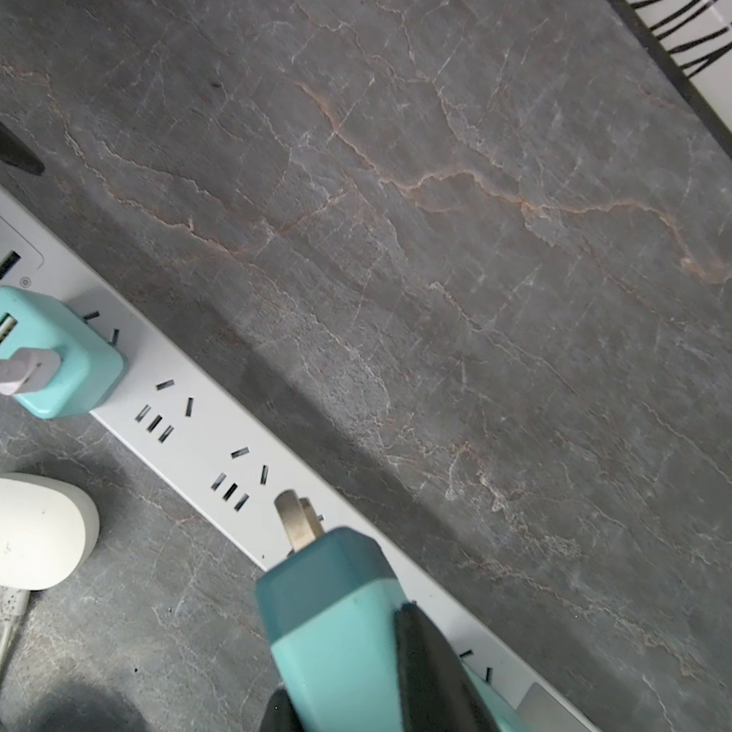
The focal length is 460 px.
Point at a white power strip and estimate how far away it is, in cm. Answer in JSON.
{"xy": [175, 417], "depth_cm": 19.9}
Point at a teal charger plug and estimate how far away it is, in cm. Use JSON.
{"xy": [15, 320], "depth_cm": 15.8}
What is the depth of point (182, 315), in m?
0.213
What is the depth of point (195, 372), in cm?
20.4
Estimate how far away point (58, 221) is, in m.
0.200
